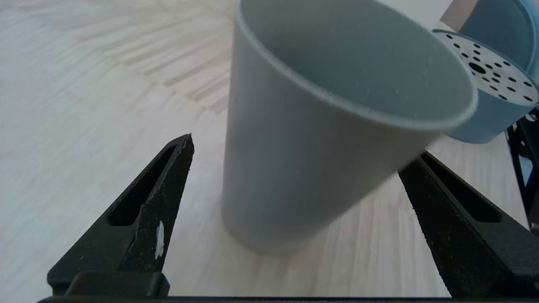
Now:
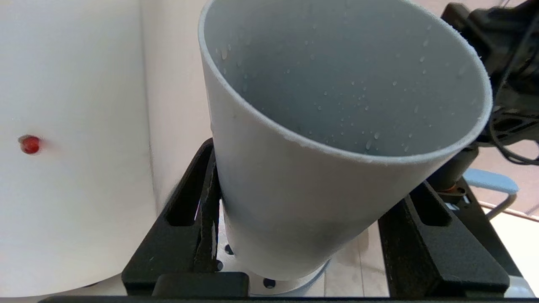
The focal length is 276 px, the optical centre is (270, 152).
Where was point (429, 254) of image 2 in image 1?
on the gripper
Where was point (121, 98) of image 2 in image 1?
out of view
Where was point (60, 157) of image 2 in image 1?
out of view
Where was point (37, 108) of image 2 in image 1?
out of view
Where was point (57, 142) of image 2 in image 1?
out of view
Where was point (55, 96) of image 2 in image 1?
out of view
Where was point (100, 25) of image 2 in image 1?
out of view
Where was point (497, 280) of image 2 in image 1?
on the gripper
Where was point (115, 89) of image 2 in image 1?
out of view
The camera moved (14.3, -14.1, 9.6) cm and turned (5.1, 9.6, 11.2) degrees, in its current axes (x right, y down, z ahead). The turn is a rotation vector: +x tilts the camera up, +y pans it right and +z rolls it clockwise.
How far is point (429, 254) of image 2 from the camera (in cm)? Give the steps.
Match in image 1: it moves with the camera, so can't triangulate
Estimated depth ≈ 7.5 cm
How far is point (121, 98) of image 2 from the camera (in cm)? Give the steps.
Match in image 1: out of view, so can't triangulate
Estimated depth ≈ 11.5 cm
